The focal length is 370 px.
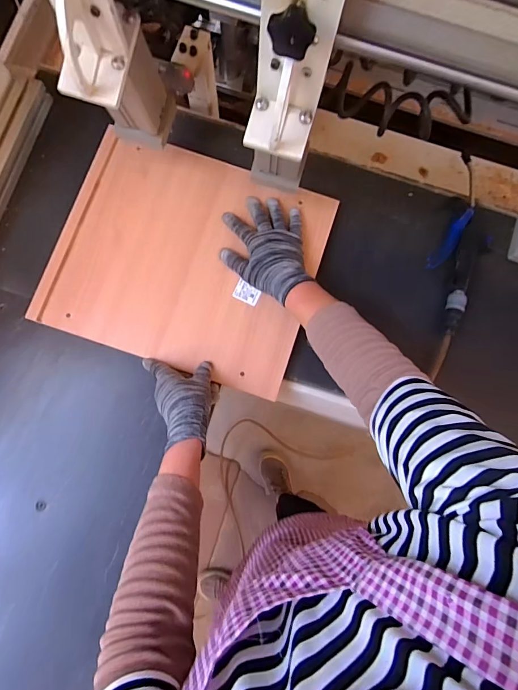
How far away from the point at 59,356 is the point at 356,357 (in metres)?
0.463

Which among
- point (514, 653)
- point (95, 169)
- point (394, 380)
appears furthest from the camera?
point (95, 169)

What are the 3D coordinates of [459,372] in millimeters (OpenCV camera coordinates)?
(569, 78, 1055)

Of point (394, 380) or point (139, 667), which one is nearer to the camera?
point (139, 667)

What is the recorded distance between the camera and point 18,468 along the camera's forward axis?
570 mm

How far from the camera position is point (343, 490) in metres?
1.484

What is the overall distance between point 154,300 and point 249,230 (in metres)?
0.189

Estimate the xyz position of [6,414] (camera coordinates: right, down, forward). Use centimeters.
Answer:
(-39.4, 10.8, 58.0)

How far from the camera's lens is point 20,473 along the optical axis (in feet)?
1.868

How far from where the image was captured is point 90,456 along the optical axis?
1.905ft

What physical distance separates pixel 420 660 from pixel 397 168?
1071mm

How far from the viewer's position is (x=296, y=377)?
63.9cm

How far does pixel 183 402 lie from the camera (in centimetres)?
49.0

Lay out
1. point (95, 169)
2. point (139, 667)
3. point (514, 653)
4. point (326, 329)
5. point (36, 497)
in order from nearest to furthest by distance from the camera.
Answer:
1. point (514, 653)
2. point (139, 667)
3. point (326, 329)
4. point (36, 497)
5. point (95, 169)

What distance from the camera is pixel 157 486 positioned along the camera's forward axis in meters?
0.433

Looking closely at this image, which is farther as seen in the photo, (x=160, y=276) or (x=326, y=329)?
(x=160, y=276)

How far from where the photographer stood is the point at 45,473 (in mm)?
573

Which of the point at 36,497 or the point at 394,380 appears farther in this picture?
the point at 36,497

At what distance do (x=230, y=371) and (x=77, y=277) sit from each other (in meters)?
0.294

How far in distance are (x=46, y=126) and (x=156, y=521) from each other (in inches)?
26.14

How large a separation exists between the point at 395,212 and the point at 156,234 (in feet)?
1.397

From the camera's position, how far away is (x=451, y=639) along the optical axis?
0.213 metres

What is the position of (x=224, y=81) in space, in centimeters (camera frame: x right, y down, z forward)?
(-7.6, -57.3, 80.7)
